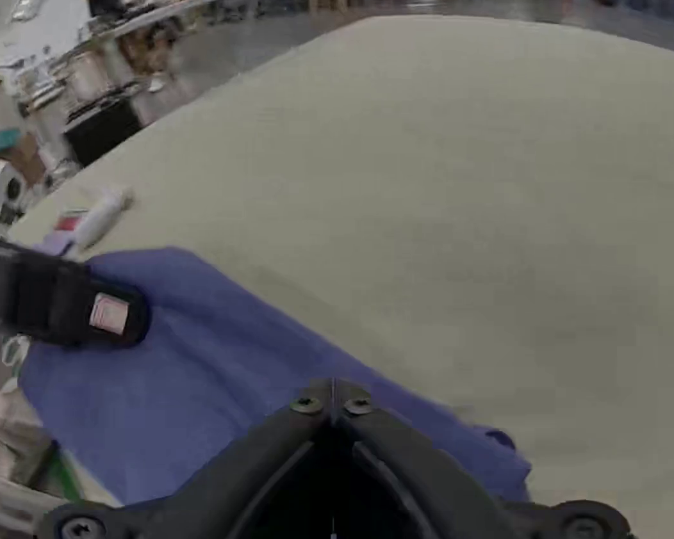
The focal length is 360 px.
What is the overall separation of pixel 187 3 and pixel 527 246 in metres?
1.071

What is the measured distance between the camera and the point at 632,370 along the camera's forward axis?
0.206 metres

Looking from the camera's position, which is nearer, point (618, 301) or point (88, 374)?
point (618, 301)

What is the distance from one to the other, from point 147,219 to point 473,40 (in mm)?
894

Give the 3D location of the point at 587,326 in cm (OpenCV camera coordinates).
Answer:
(19.5, 5.0, 24.1)

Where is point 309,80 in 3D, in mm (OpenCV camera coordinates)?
(-59, -413, 725)

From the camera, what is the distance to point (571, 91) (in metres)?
0.510

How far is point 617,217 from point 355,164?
31.9cm

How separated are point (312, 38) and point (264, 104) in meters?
3.286

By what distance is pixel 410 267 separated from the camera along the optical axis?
1.053 feet

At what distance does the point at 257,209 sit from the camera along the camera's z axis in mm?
425

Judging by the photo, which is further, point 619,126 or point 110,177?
point 110,177

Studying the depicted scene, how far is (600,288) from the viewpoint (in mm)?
260

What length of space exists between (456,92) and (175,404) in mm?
612

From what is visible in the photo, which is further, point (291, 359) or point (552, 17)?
point (552, 17)

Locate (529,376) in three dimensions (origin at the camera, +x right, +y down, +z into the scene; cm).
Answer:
(13.5, 7.8, 23.0)

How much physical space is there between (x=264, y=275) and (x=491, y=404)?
0.752 feet

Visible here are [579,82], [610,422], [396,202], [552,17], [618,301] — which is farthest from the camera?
[552,17]

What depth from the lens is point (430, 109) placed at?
527mm

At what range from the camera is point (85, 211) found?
1.536 ft

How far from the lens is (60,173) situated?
1976 millimetres

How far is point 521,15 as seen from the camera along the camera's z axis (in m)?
3.051

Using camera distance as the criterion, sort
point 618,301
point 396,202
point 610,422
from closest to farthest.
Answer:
point 610,422 < point 618,301 < point 396,202
